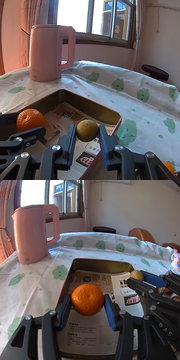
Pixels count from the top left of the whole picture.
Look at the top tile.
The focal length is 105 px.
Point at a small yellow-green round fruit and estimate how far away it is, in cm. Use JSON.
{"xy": [87, 130], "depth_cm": 10.8}
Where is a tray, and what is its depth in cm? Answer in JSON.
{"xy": [90, 102], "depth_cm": 20.6}
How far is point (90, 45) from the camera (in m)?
1.28
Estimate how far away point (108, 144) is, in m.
0.08
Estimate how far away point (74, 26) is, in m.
1.09
